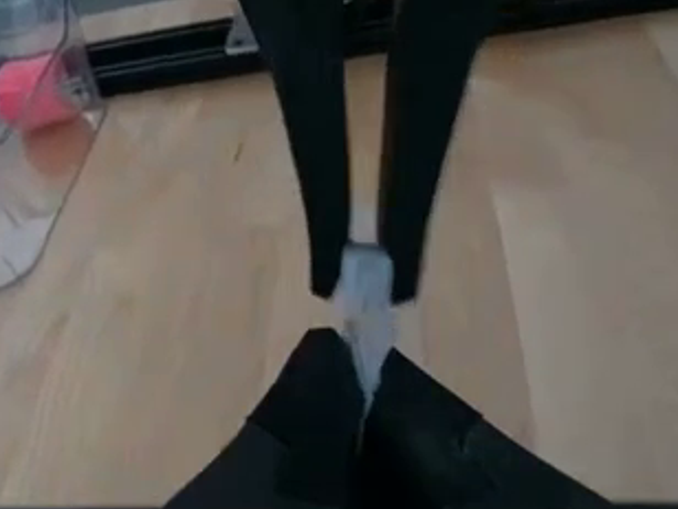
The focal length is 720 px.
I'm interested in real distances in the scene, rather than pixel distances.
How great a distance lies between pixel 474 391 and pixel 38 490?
21.7 cm

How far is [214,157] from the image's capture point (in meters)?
0.519

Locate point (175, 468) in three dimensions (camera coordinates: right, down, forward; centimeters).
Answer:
(-7.9, 10.2, 33.8)

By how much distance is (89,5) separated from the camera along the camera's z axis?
2.709 metres

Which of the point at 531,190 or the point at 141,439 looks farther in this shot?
the point at 531,190

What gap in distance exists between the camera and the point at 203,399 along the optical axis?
14.34 inches

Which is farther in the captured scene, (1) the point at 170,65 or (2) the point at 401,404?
(1) the point at 170,65

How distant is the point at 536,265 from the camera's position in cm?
39.1

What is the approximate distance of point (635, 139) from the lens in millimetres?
450

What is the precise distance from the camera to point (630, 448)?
0.311 metres

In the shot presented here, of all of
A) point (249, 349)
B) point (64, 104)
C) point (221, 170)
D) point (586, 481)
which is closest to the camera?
point (586, 481)

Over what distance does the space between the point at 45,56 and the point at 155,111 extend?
3.89 inches

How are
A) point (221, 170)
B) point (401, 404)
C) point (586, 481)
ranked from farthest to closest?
point (221, 170), point (586, 481), point (401, 404)

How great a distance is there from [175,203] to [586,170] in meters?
0.266

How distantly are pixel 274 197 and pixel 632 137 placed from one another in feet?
0.744

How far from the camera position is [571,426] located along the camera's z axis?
0.322 metres

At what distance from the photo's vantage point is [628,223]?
40.2cm

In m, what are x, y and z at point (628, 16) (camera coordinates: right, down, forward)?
(0.216, -0.179, 0.550)

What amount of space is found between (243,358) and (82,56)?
1.086 ft

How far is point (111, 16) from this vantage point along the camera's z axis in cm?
73.1

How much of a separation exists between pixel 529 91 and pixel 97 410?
352 mm

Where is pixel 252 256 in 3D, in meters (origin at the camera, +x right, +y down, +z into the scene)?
(-0.054, 0.001, 0.435)

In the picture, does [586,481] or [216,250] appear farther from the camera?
[216,250]
